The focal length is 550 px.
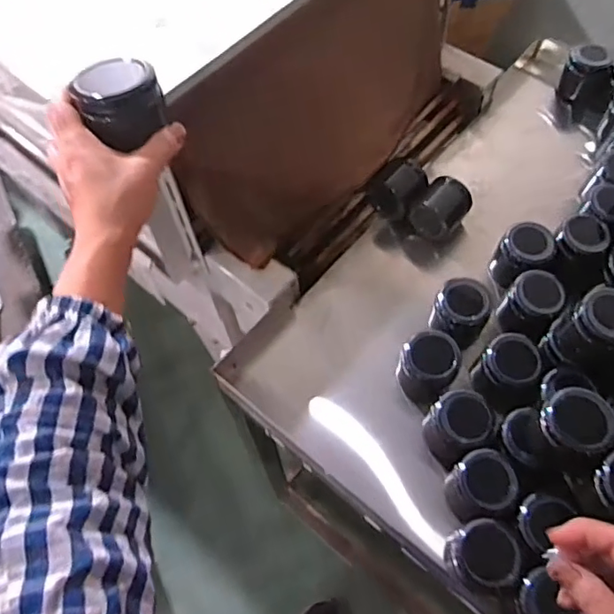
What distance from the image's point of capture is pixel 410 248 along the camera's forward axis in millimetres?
822

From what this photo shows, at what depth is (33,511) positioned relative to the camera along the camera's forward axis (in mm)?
285

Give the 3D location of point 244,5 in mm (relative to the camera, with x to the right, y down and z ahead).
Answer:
(-74, -357, 648)

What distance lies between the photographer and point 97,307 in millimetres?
358

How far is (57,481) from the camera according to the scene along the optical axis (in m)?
0.30

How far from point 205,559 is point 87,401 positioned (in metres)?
1.17

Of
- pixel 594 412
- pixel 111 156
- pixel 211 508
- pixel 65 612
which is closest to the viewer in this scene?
pixel 65 612

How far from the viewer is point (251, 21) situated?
639mm

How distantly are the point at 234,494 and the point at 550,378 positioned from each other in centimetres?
96.9

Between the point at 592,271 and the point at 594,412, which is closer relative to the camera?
the point at 594,412

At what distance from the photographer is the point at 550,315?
654mm

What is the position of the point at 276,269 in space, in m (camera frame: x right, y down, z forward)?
(-0.041, -0.050, 0.731)

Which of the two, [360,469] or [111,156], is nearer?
[111,156]

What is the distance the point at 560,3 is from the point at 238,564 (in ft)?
6.84

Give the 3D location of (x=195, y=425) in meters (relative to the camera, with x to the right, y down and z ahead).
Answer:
(-0.289, 0.308, 1.424)

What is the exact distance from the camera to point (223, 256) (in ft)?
2.40

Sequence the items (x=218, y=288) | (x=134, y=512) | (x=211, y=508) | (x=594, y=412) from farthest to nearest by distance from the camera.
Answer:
1. (x=211, y=508)
2. (x=218, y=288)
3. (x=594, y=412)
4. (x=134, y=512)

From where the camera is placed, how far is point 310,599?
1.29m

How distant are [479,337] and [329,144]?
1.128ft

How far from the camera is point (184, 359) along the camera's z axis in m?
1.82

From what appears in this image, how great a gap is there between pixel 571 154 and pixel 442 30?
12.11 inches

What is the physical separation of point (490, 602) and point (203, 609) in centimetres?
96.3

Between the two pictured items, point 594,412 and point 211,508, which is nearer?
point 594,412
